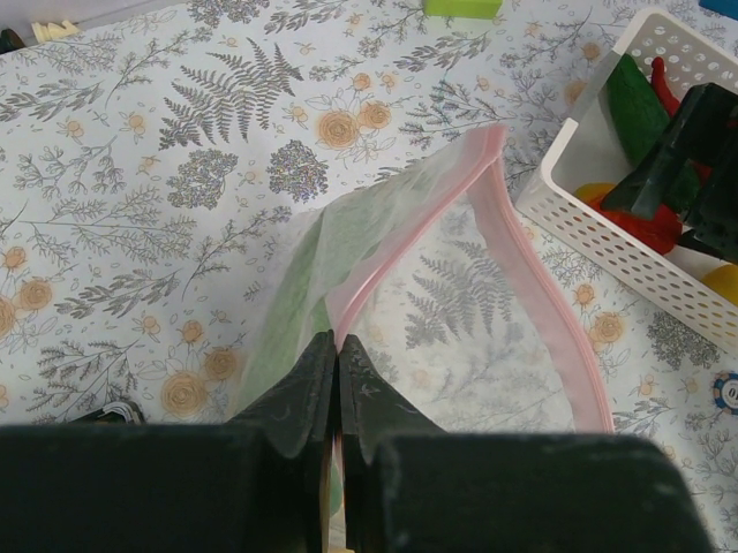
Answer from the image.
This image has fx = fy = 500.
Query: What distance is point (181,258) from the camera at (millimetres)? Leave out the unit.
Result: 447
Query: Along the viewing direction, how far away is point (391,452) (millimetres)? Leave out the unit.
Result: 36
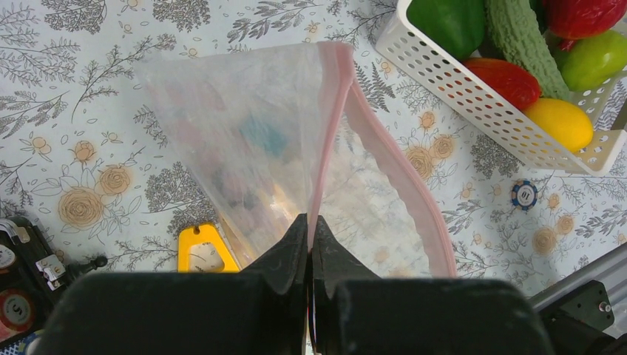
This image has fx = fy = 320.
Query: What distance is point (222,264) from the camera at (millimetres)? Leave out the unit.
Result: 338
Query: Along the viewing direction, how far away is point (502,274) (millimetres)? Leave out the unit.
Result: 421
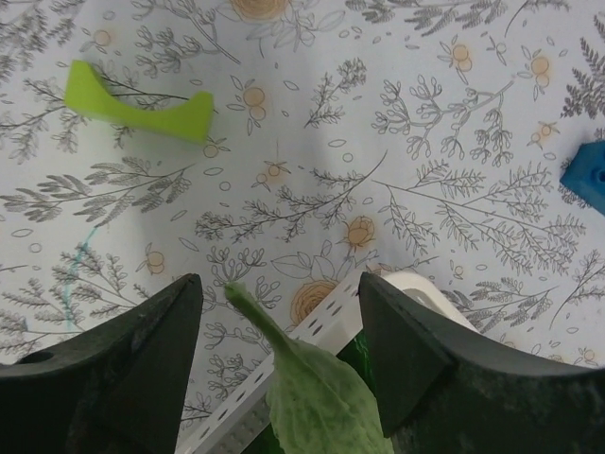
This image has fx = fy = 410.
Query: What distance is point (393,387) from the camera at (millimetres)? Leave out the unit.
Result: 104
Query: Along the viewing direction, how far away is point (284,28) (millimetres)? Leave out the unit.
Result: 252
